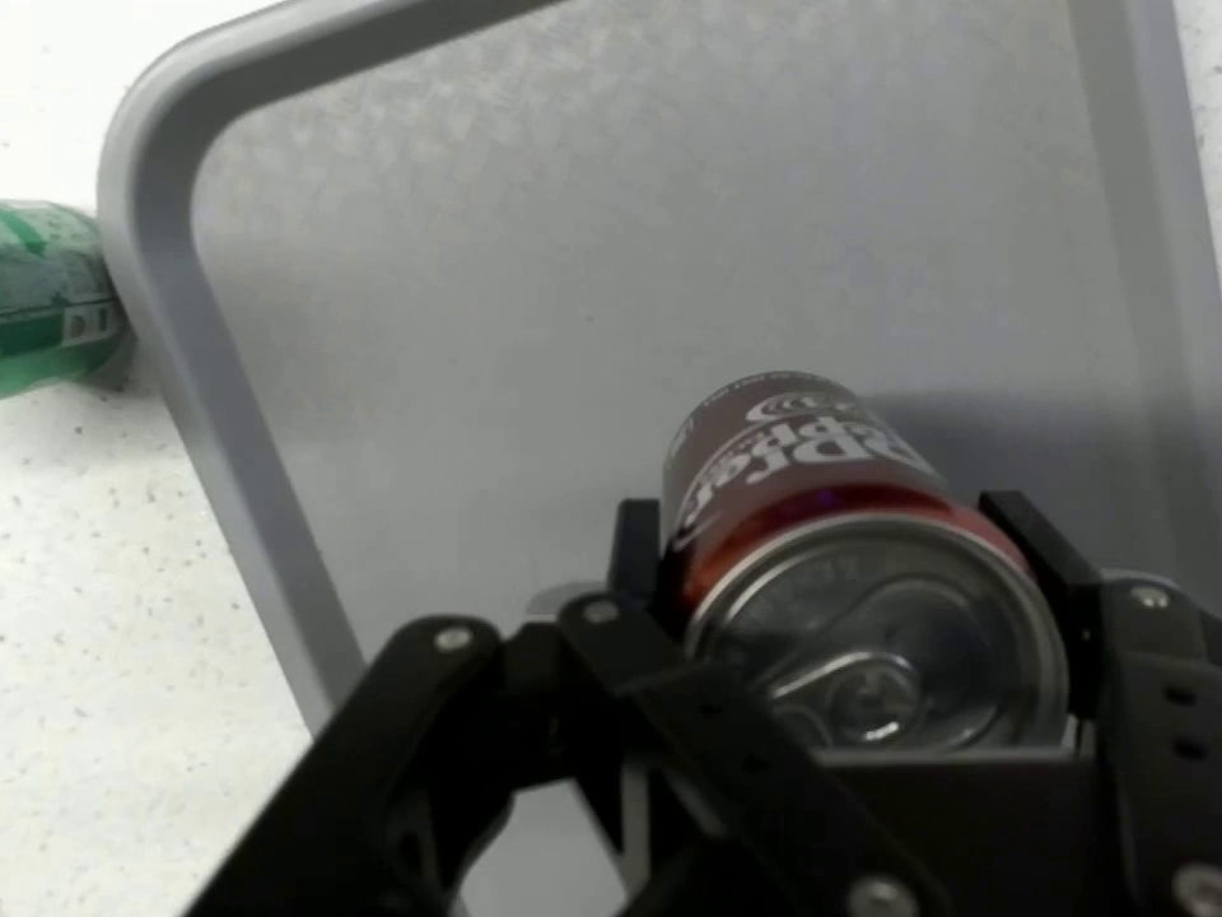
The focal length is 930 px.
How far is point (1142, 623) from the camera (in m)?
0.117
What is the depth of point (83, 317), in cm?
27.0
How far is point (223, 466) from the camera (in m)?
0.289
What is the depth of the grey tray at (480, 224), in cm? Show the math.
Physical size ≈ 30.5 cm
Edge pixels: (166, 379), (1212, 257)
Size in pixels = √((1212 - 166)² + (379 - 257)²) = 1053 px
Depth = focal length × physical size / size in pixels = 930 × 30.5 / 1053 = 26.9 cm
